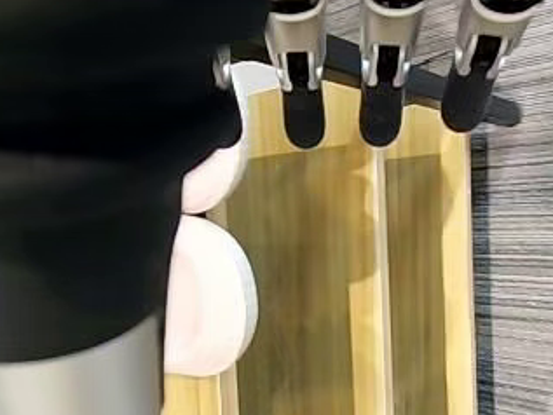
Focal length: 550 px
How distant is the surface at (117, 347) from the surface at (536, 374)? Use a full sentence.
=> The direct distance between the surface at (536, 374) and the surface at (117, 347) works out to 27.1 inches.
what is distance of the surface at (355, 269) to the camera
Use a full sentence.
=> Along the camera's viewing axis, the surface at (355, 269) is 17.8 inches out.
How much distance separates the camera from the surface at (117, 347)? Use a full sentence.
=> The estimated depth of the surface at (117, 347) from the camera is 2.3 inches.
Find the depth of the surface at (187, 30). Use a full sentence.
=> The picture puts the surface at (187, 30) at a depth of 1.8 inches.
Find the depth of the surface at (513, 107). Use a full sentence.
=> The distance between the lens and the surface at (513, 107) is 24.9 inches.
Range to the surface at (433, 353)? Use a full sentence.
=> The distance between the lens and the surface at (433, 353) is 24.1 inches.
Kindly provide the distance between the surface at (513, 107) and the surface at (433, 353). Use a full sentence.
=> As the crow flies, the surface at (513, 107) to the surface at (433, 353) is 11.5 inches.
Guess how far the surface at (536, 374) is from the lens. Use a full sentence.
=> The scene depth at the surface at (536, 374) is 25.1 inches.
